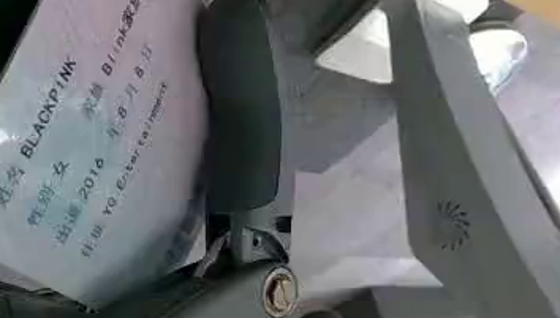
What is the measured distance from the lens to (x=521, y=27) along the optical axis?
5.862 ft

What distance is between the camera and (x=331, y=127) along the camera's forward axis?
1.89 metres

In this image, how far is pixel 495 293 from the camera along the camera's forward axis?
1223mm

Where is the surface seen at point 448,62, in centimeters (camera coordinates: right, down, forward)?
(33.9, -19.7, 142.1)

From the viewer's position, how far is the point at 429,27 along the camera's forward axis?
142.7 cm

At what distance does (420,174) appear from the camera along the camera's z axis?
4.480 feet

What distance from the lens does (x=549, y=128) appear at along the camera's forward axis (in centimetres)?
237.5

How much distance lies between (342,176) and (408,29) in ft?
2.73

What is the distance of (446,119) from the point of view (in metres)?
1.34

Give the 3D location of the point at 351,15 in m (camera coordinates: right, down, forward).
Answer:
(0.151, -0.310, 1.488)

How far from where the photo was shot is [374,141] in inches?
80.24

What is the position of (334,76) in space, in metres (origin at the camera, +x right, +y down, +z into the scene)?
(0.129, -0.201, 1.684)

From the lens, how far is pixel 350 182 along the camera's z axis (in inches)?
87.99
